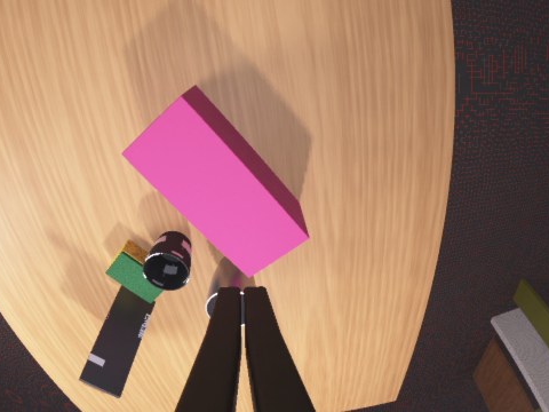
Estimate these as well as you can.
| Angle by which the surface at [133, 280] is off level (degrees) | 0 |
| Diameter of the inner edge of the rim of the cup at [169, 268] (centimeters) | 7 |
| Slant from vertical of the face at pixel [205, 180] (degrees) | 90 |
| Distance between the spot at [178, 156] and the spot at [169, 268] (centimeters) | 23 |
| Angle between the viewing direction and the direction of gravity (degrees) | 28 |
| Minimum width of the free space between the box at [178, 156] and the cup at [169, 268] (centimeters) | 7 |
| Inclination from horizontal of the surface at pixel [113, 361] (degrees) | 76 |
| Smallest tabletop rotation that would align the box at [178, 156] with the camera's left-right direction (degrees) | 52 |
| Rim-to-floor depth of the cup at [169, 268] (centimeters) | 6 |
